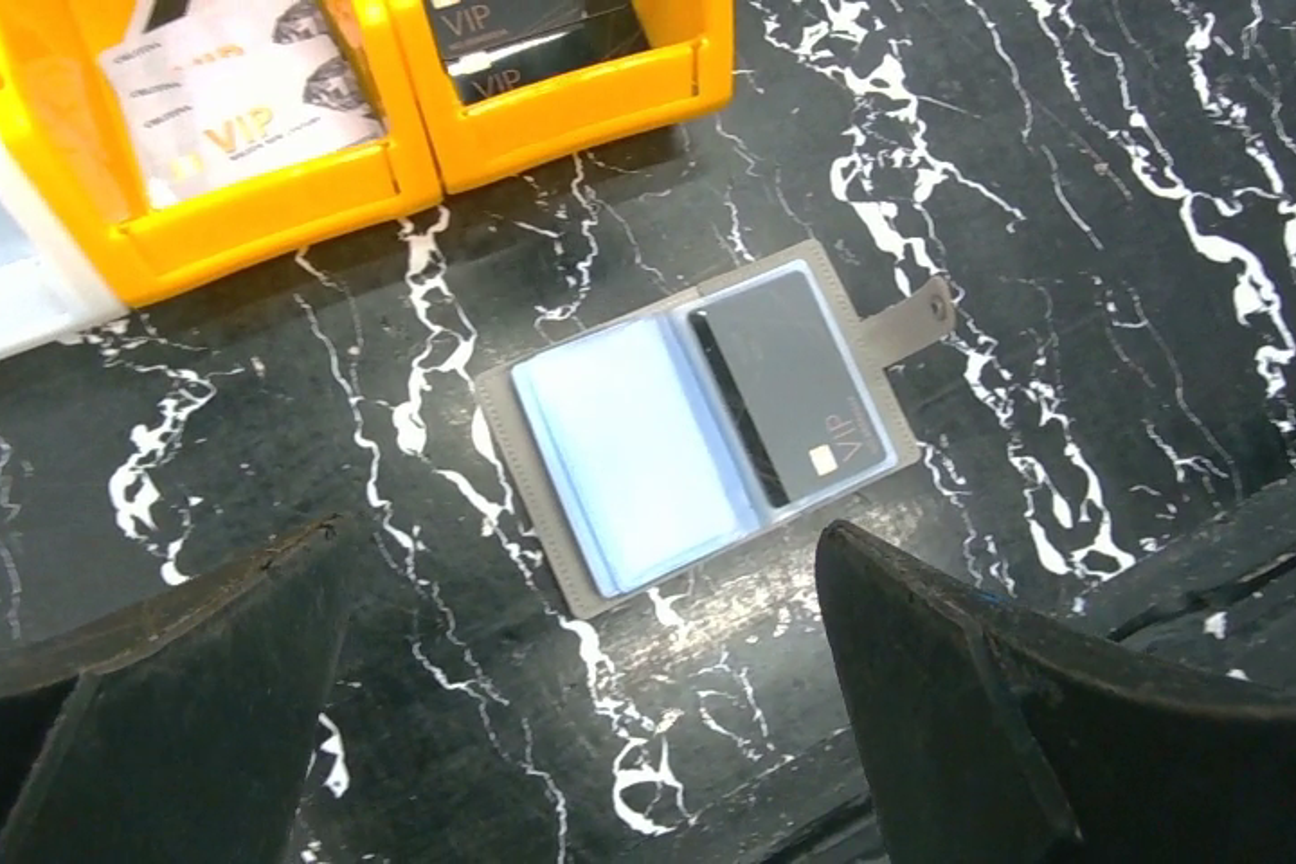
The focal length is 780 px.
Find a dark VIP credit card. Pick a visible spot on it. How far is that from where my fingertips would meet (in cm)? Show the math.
Where the fingertips would meet: at (583, 532), depth ≈ 14.9 cm
Dark VIP credit card: at (792, 400), depth ≈ 31.4 cm
Forward = object depth - fingertip depth = 31.4 - 14.9 = 16.5 cm
Right of the fingertips ≈ 8.2 cm
Down from the fingertips ≈ -3.3 cm
Distance = √(forward² + right² + down²) = √(16.5² + 8.2² + (-3.3)²) = 18.7 cm
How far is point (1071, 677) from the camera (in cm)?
7.3
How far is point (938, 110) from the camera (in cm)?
34.9
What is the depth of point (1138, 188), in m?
0.36
